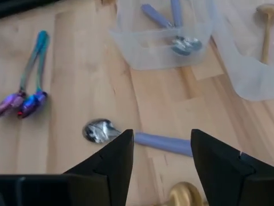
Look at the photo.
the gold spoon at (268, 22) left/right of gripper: right
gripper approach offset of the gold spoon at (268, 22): 0.24 meters
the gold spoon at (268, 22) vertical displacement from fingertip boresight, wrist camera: up: 0.07 meters
